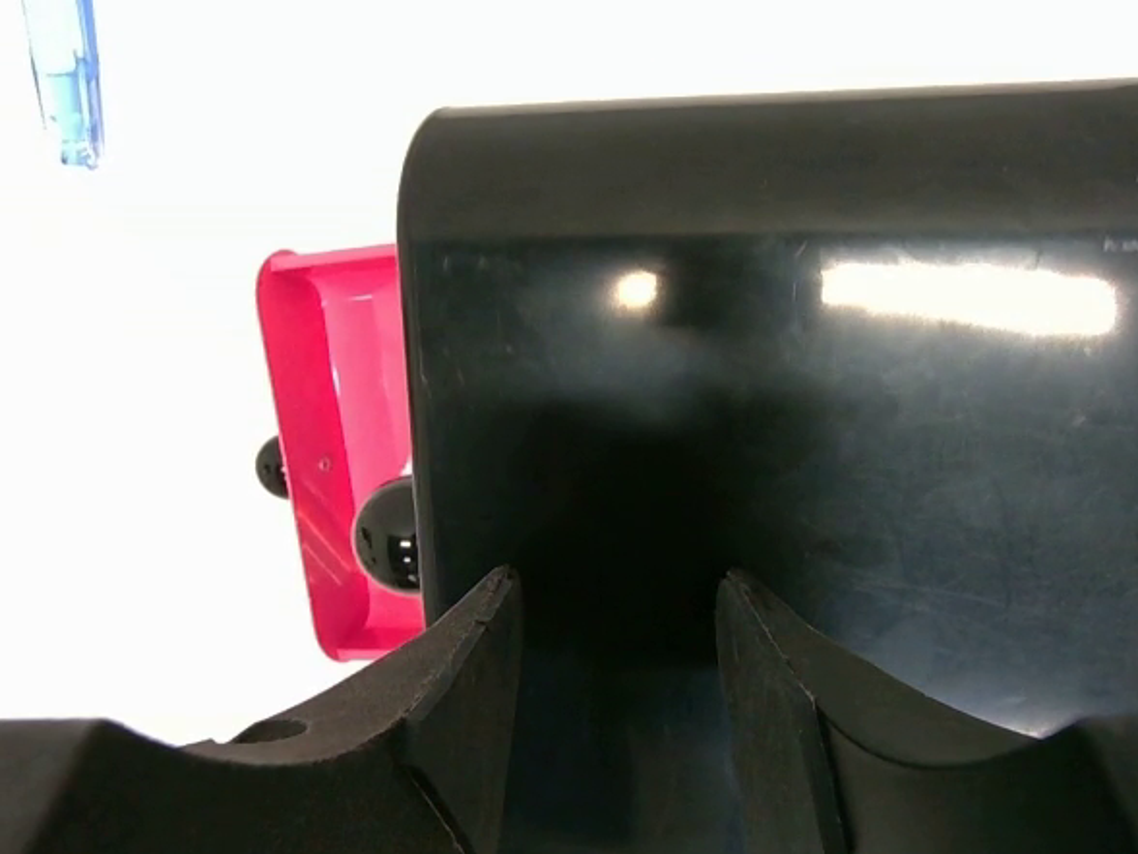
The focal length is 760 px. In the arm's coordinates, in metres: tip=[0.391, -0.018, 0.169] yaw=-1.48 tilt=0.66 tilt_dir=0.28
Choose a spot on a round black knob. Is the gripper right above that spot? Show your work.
Round black knob: at (384, 527)
Spot straight below the gripper: (621, 580)
Error right in the image ≈ -0.062 m
Error up in the image ≈ 0.002 m
Image right, in the arm's axes = (cos(yaw), sin(yaw)) = (cos(-1.48), sin(-1.48)) = (0.091, -0.996)
Image up, in the arm's axes = (-sin(yaw), cos(yaw)) = (0.996, 0.091)
Move = error right × image right + error up × image up = -0.062 × (0.091, -0.996) + 0.002 × (0.996, 0.091) = (-0.004, 0.062) m
Goal = tip + move = (0.391, -0.018) + (-0.004, 0.062) = (0.387, 0.044) m
Distance to move = √((-0.004)² + 0.062²) = 0.062 m
Lined up (within 0.02 m)? 0.062 ≥ 0.02, so no
